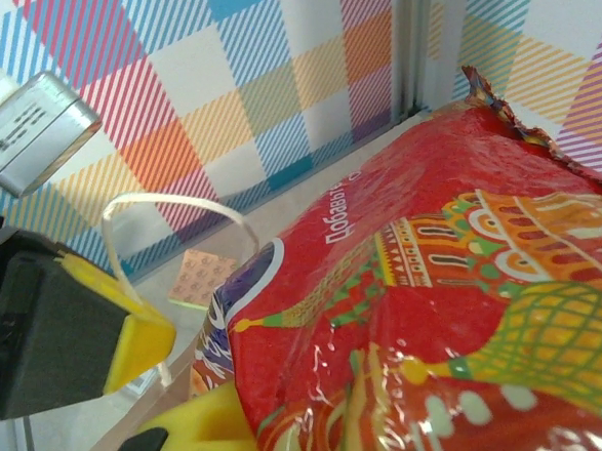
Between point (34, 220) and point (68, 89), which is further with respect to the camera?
point (34, 220)

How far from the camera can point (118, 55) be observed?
1.421ft

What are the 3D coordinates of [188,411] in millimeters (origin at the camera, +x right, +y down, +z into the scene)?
(-19, 32, 67)

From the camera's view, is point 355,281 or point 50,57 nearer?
point 355,281

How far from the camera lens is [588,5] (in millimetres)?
419

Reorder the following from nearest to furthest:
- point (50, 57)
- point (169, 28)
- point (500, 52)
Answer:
point (50, 57), point (169, 28), point (500, 52)

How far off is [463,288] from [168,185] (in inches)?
22.01

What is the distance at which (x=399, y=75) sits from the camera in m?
0.683

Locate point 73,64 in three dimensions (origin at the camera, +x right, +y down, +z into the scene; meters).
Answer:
(-0.238, -0.169, 0.413)

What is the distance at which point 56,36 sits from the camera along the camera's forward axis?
1.284 ft

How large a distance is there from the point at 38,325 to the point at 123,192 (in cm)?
43.1

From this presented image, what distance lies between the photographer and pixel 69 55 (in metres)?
0.407

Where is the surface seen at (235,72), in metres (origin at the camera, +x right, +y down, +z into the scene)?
(-0.085, -0.199, 0.522)

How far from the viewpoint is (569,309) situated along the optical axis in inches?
2.22

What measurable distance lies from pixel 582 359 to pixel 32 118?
16.3 cm

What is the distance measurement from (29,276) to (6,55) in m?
0.349

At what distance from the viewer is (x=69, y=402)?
15.2 cm

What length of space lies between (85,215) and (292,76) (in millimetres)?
344

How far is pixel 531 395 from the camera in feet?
0.162

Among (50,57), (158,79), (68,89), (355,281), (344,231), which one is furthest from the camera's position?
(158,79)

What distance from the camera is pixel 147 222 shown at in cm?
59.7

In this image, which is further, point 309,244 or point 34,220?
point 34,220

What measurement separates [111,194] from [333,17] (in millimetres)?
385
